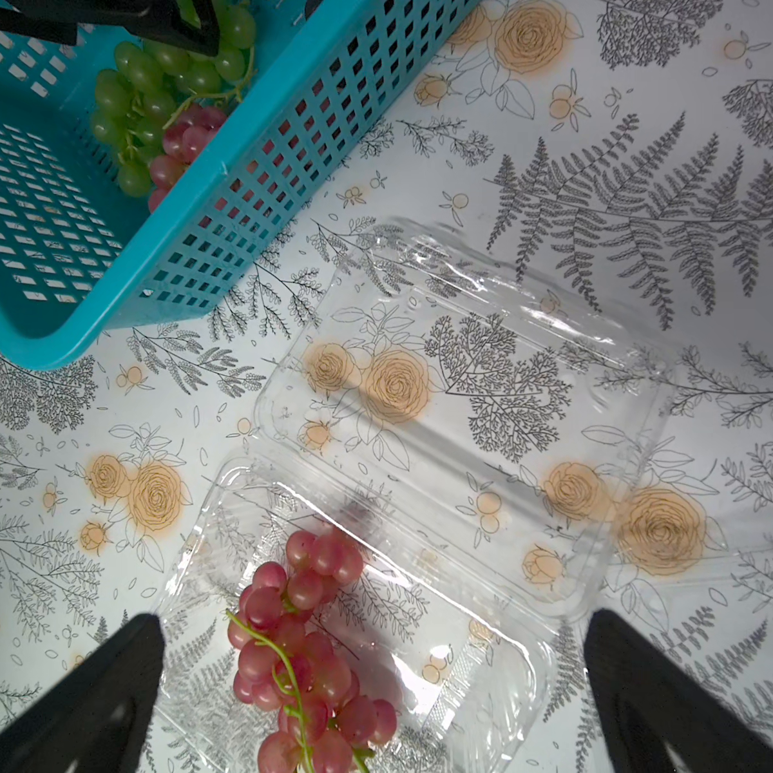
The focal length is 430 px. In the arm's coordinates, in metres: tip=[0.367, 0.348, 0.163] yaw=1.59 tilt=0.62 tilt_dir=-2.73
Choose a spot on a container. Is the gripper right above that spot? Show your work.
Container: at (433, 406)
Going straight down, the gripper lands at: (440, 517)
Offset right in the image ≈ -0.003 m
Offset up in the image ≈ 0.057 m
Image right, in the arm's axes = (cos(yaw), sin(yaw)) = (cos(1.59), sin(1.59)) = (-0.019, 1.000)
Image up, in the arm's axes = (-sin(yaw), cos(yaw)) = (-1.000, -0.019)
Move = offset right · image right + offset up · image up = -0.003 · (-0.019, 1.000) + 0.057 · (-1.000, -0.019) = (-0.057, -0.004) m
New position = tip + move = (0.367, 0.348) + (-0.057, -0.004) = (0.310, 0.344) m
Length of the move = √((-0.057)² + (-0.004)²) = 0.057 m
Lined up (within 0.02 m)? 0.057 ≥ 0.02, so no
